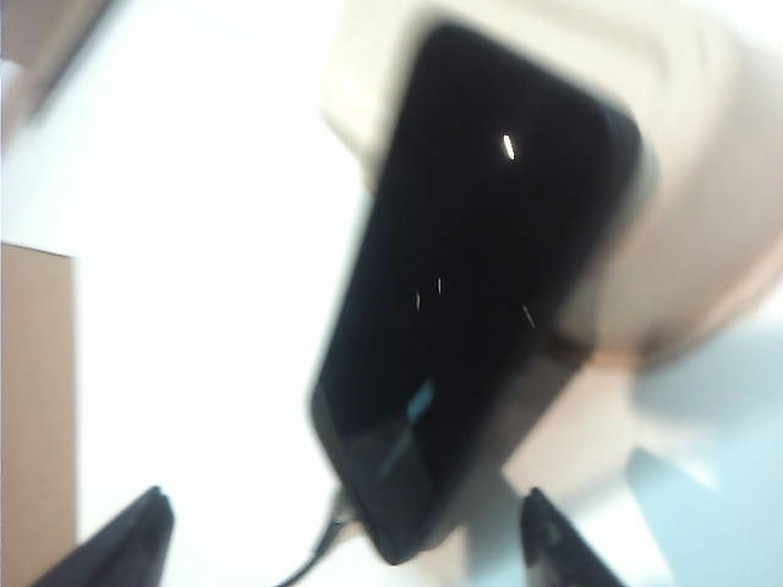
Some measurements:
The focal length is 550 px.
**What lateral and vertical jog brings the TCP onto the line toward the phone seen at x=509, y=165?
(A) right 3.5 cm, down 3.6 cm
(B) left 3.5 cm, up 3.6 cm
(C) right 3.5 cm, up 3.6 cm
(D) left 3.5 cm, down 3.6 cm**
C

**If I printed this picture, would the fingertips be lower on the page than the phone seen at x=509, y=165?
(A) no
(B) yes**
B

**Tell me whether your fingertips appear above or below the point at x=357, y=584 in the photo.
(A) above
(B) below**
A

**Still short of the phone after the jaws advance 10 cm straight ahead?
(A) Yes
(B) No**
B

